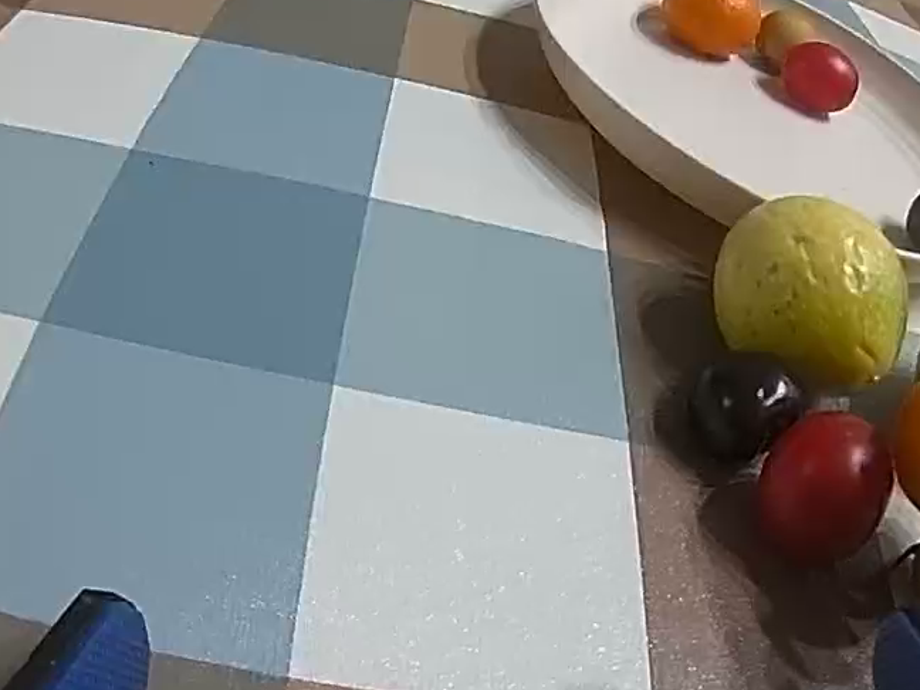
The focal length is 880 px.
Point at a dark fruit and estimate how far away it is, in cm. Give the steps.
Pixel: (743, 395)
Edges: (698, 441), (781, 365)
Apparent size = sqrt((781 - 698)^2 + (441 - 365)^2) = 113 px
True size: about 2.6 cm
Depth = focal length * true size / apparent size = 880 * 2.6 / 113 = 20.2 cm
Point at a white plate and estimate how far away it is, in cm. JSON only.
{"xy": [861, 145], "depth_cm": 33.6}
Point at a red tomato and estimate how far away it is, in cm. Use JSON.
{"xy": [821, 490], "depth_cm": 17.0}
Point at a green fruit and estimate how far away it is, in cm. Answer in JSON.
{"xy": [805, 273], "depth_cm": 19.1}
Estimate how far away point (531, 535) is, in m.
0.170
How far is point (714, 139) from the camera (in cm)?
29.6
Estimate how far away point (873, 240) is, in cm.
19.6
